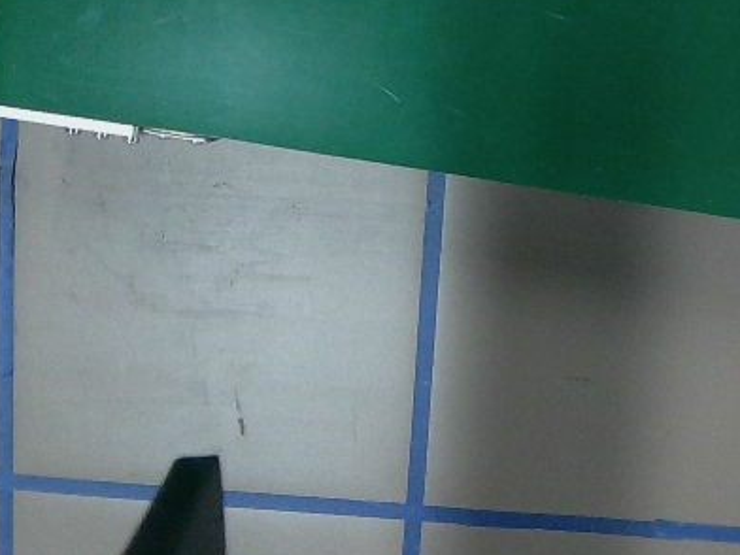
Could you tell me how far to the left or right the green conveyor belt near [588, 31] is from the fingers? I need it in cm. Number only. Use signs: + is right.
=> 6.8
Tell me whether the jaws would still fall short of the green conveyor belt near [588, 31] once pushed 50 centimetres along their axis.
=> No.
